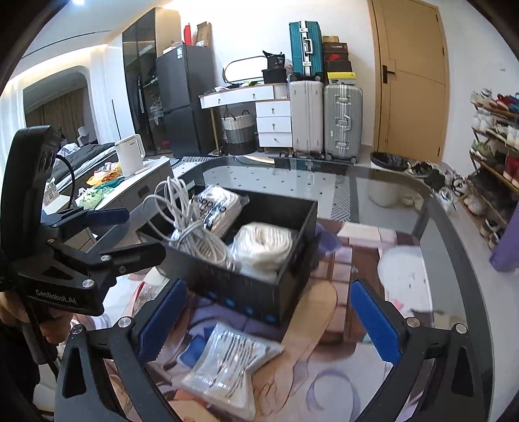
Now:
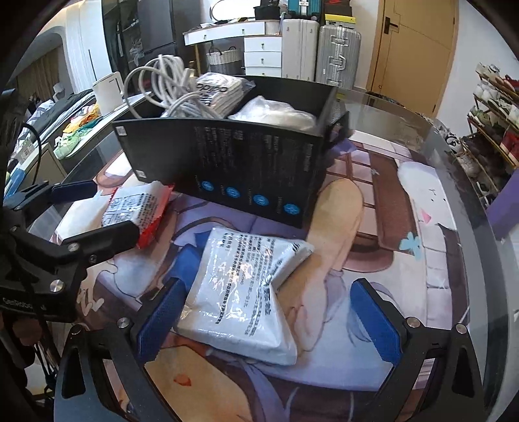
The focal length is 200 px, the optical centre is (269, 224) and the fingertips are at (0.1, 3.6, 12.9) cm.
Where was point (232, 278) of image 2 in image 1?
[224, 362]
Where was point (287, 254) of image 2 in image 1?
[260, 353]
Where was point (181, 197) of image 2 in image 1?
[194, 297]
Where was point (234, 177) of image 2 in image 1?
[229, 293]
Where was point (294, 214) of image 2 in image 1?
[272, 322]
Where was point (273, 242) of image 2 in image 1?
[254, 343]
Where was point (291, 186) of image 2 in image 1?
[267, 306]
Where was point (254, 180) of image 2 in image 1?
[242, 298]
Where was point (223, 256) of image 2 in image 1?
[220, 346]
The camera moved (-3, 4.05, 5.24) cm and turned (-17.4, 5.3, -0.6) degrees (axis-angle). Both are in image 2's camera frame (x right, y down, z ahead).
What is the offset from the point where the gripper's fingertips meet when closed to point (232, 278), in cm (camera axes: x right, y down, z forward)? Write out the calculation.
Same point in image 1: (224, 362)
Lens distortion: too large to triangulate
Estimated depth ≈ 11.1 cm
Right of the camera = (x - centre x) × depth / focal length = (232 - 269) × 11.1 / 200 = -2.1 cm
Down from the camera = (y - centre y) × depth / focal length = (278 - 224) × 11.1 / 200 = 3.0 cm
From the fingertips = (right, down, depth) - fingertips = (-2.1, 3.0, 11.1) - (0.1, 3.6, 12.9) = (-2.2, -0.6, -1.8) cm
Between the fingers? maybe
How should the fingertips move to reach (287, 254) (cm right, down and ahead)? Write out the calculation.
Same point in image 1: (260, 353)
Lens distortion: large, but it mostly cancels out here
With the camera's turn undone = (260, 353) rotated by (17.4, -5.3, 0.6) degrees = (243, 280)
Shift in x = 243 - 287 = -44 px
Pixels from centre = 243 - 269 = -26 px
Depth = (focal length × move right - pixels from centre × move ahead) / shift = (200 × (-3) - (-26) × 5.24) / (-44) = (-600 - (-136.24)) / (-44) = -463.76 / (-44) = 10.5 cm
Right of the camera = (x - centre x) × depth / focal length = (287 - 269) × 10.5 / 200 = 0.9 cm
Down from the camera = (y - centre y) × depth / focal length = (254 - 224) × 10.5 / 200 = 1.6 cm
From the fingertips = (right, down, depth) - fingertips = (0.9, 1.6, 10.5) - (0.1, 3.6, 12.9) = (0.8, -2.0, -2.4) cm
Between the fingers? no
